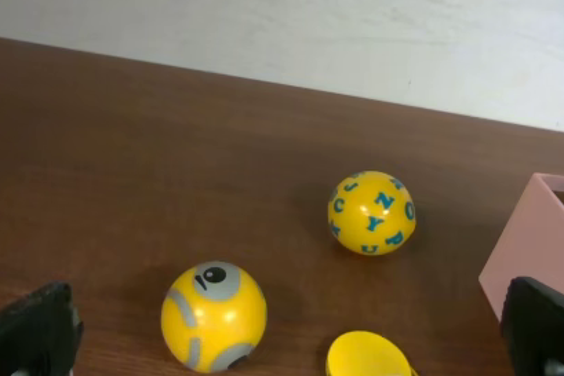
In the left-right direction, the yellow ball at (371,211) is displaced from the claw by 55 mm right.
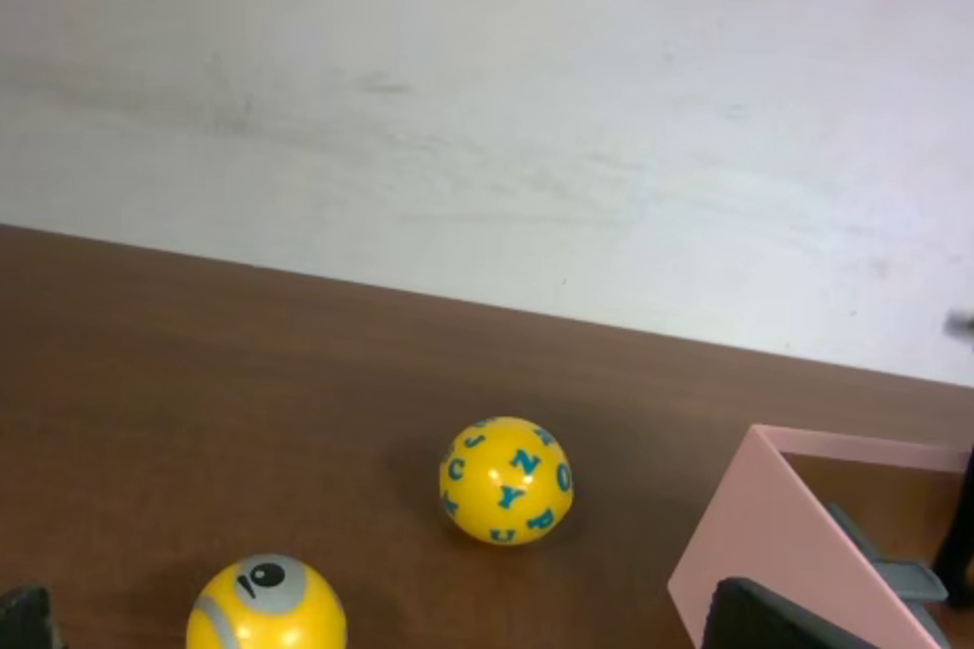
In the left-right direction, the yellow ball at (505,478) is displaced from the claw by 54 mm right.
